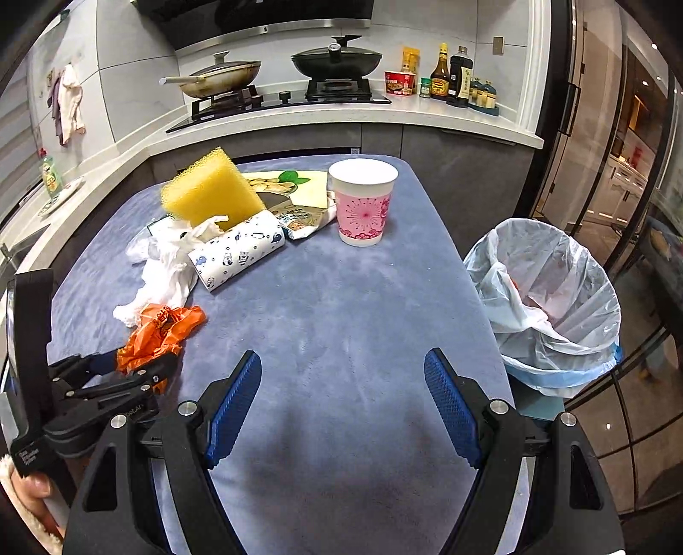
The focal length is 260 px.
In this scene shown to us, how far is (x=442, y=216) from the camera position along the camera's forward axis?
2.905 feet

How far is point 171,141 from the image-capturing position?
58.6 cm

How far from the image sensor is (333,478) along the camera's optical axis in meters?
0.143

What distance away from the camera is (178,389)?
0.183 meters

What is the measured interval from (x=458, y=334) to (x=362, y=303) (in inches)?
3.66

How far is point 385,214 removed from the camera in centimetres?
27.4

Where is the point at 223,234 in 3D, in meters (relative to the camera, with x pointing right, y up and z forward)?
(-0.123, 0.054, 0.250)

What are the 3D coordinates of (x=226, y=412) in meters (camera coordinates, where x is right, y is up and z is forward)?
(-0.037, -0.040, 0.071)

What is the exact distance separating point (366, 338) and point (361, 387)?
0.044 metres

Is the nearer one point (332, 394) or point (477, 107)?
point (332, 394)

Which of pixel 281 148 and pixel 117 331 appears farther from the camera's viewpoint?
pixel 281 148

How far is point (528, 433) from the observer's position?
5.7cm

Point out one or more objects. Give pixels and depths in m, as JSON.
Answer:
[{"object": "wrapper", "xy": [160, 327], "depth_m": 0.194}, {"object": "lined trash bin", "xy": [550, 299], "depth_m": 0.369}, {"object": "blue table", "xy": [341, 308], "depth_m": 0.240}]

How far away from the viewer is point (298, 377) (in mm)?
196

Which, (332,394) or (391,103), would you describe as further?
(391,103)

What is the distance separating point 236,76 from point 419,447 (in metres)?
1.028

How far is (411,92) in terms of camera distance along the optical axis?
861 millimetres

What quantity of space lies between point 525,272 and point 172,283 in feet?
1.695
